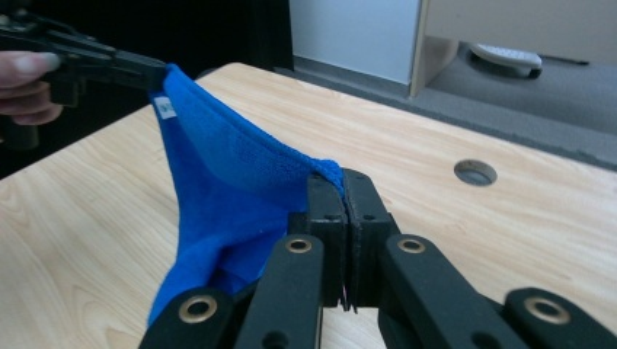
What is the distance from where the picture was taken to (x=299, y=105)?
1.810ft

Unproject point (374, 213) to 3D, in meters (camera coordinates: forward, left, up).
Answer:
(0.082, -0.017, -0.010)

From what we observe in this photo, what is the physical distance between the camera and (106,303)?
30.9cm

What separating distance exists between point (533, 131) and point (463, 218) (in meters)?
1.287

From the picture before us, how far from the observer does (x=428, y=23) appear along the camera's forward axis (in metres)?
1.398

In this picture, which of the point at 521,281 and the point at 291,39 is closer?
the point at 521,281

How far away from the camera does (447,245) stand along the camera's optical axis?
0.324 metres

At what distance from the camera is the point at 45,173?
0.471 meters

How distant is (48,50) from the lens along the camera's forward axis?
0.240 meters

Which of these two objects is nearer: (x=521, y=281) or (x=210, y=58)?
(x=521, y=281)

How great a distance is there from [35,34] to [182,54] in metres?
1.341

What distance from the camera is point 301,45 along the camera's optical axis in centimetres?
187.0

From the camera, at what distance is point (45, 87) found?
260mm

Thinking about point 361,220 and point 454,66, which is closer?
point 361,220

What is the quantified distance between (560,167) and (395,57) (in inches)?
51.20

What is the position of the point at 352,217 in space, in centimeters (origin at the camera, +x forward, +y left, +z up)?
(8.2, -1.2, -1.1)

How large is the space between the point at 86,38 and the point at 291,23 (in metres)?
1.712

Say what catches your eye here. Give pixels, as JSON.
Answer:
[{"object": "tag", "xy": [166, 108]}, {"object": "cloth", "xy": [219, 197]}]
